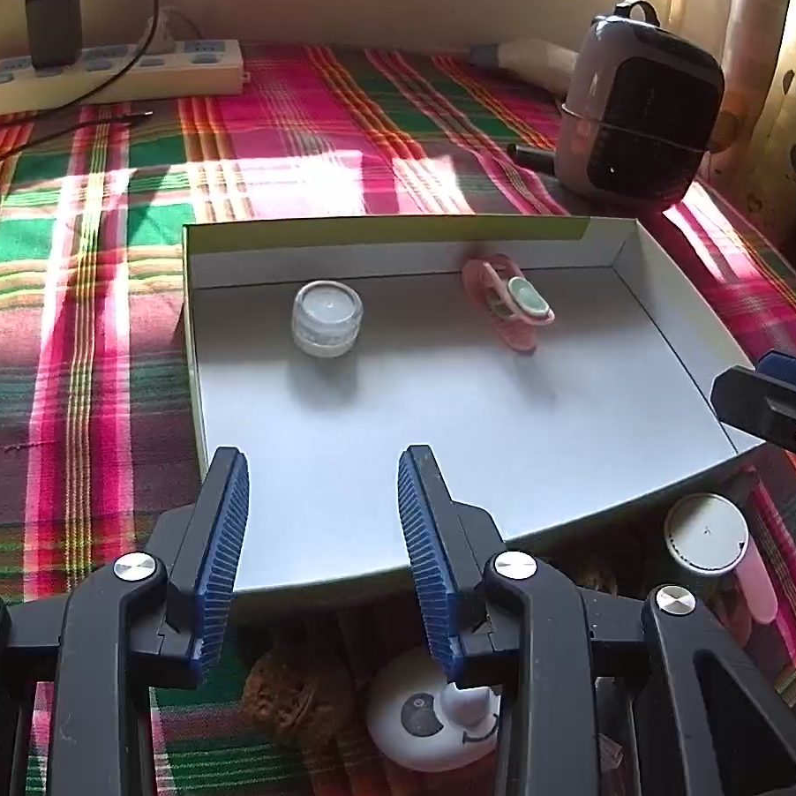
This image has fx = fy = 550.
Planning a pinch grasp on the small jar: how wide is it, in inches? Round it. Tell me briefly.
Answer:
The small jar has a width of 1 inch.
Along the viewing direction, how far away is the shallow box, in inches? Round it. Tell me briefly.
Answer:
From the viewpoint of this photo, the shallow box is 10 inches away.
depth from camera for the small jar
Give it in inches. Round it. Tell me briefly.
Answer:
From the viewpoint of this photo, the small jar is 8 inches away.
